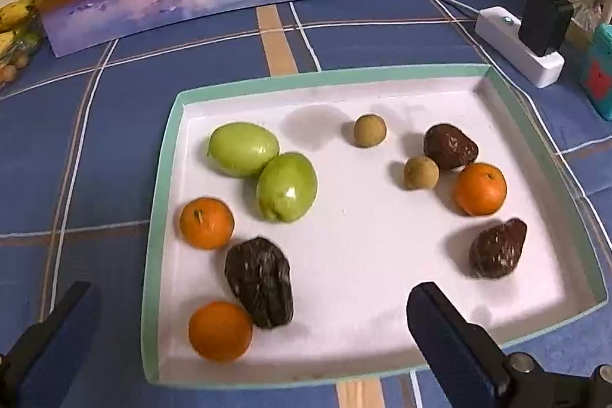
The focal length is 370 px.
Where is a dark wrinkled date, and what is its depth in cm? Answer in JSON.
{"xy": [255, 265], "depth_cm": 20.2}
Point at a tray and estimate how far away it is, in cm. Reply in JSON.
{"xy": [368, 240], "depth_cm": 23.0}
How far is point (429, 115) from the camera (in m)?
0.285
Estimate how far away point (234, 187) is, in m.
0.271
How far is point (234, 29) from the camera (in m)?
0.406
